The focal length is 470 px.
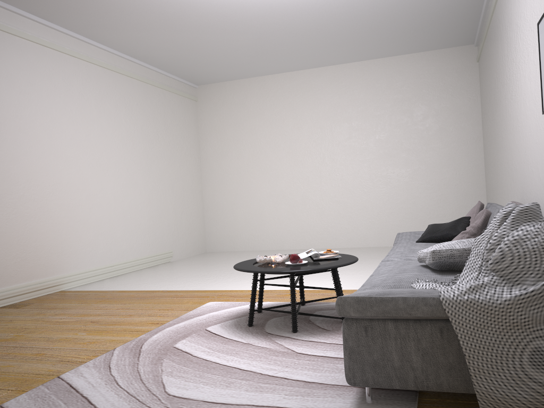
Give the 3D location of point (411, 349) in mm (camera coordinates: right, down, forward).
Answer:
(491, 589, 1914)

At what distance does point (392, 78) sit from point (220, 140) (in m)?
3.33

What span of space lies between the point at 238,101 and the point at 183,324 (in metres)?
5.96

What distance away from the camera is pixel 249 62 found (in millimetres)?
7759

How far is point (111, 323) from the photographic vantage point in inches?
151

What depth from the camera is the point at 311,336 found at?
3.08 meters

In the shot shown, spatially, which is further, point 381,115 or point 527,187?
point 381,115

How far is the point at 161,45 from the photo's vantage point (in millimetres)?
6667

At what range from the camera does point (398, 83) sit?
26.0ft

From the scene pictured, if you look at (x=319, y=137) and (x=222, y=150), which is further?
(x=222, y=150)

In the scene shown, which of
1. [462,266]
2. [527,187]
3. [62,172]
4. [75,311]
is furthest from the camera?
[62,172]

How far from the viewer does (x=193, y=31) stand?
20.4 ft

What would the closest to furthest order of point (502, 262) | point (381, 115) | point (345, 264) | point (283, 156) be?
point (502, 262) → point (345, 264) → point (381, 115) → point (283, 156)

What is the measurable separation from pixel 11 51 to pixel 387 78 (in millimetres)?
5498

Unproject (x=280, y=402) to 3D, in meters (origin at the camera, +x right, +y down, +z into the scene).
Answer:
(-0.04, 0.88, 2.10)

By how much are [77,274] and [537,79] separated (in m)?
5.37

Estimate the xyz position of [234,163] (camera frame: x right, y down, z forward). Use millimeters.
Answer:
(-1073, -777, 8886)

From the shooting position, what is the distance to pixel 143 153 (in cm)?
733

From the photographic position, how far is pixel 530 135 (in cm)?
374

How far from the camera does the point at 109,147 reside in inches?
259

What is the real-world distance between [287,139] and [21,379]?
6455mm

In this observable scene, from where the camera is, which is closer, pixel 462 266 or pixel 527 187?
pixel 462 266

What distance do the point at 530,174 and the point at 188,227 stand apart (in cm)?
606
